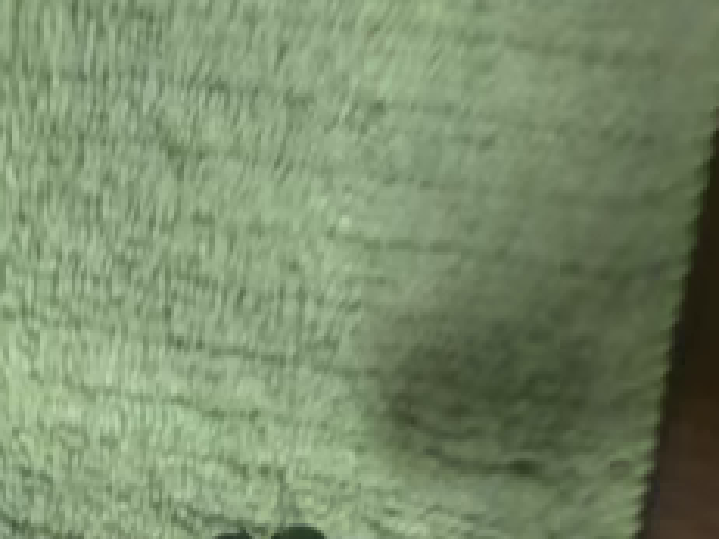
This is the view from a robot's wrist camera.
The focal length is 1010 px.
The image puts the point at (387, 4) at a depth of 10.2 centimeters.
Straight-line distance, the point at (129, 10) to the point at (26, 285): 3.5 centimeters.
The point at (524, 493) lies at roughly 11.5 centimeters from the camera.
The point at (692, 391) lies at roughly 11.0 centimeters from the camera.
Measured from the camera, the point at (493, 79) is 10.3 centimeters away.
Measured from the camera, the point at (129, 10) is 10.6 centimeters away.
